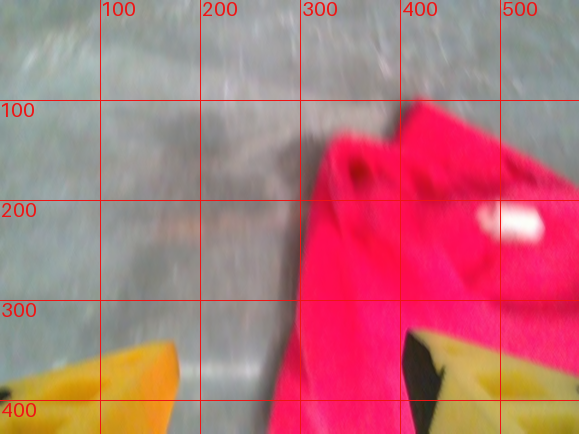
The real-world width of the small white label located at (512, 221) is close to 2 cm.
